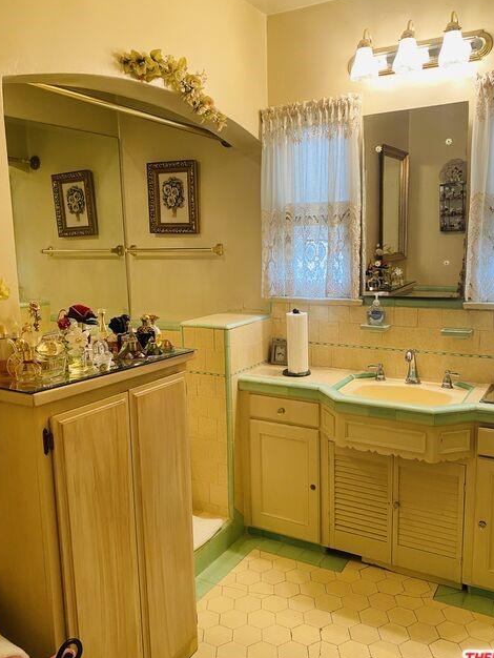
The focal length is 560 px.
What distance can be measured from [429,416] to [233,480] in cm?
115

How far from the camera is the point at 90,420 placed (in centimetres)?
166

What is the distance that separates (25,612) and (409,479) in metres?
1.67

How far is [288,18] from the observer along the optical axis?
9.91ft

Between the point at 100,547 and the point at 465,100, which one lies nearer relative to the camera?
the point at 100,547

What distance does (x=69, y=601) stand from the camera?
162 cm

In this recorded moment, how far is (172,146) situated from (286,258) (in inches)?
40.6

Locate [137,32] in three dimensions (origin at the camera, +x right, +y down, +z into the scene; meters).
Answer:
(-0.43, -1.16, 2.19)

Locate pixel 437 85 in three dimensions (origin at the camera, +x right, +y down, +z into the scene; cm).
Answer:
(92, -117, 267)

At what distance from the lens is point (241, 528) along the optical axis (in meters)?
3.05

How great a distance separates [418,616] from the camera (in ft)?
7.80

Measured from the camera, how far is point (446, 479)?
246 cm

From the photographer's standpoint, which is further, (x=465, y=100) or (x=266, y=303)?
(x=266, y=303)

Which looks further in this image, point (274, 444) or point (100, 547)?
point (274, 444)

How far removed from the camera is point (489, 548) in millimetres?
2387

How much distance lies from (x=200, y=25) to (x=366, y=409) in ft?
6.23

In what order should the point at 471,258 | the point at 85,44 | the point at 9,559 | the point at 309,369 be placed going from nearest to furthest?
the point at 9,559 < the point at 85,44 < the point at 471,258 < the point at 309,369

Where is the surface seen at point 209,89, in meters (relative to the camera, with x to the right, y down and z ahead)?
(-0.18, -1.13, 2.66)

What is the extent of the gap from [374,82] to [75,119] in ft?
5.46

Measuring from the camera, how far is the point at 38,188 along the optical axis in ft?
9.92

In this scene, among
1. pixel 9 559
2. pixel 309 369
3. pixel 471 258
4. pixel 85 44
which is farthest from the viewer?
pixel 309 369

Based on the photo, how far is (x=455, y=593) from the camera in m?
2.51

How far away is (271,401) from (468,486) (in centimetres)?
100
